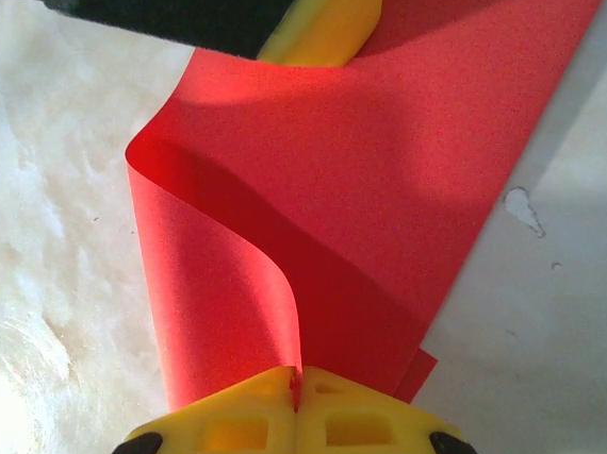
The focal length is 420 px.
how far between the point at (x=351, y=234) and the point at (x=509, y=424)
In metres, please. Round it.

0.05 m.

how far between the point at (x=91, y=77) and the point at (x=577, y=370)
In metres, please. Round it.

0.17 m.

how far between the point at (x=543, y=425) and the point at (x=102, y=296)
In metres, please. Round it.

0.12 m.

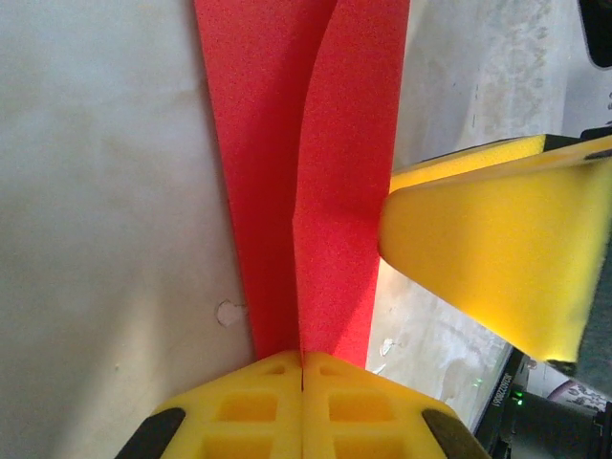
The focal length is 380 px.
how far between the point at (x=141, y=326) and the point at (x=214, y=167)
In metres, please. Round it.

0.03 m.

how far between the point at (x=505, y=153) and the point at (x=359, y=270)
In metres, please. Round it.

0.06 m.

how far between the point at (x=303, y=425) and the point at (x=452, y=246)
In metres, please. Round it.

0.04 m.

